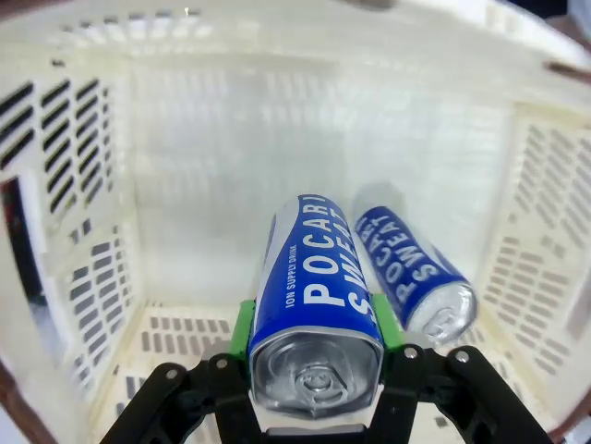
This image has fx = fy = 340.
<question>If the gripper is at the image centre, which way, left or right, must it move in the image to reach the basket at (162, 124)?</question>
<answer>left</answer>
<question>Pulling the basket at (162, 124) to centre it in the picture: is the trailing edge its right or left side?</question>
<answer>left</answer>
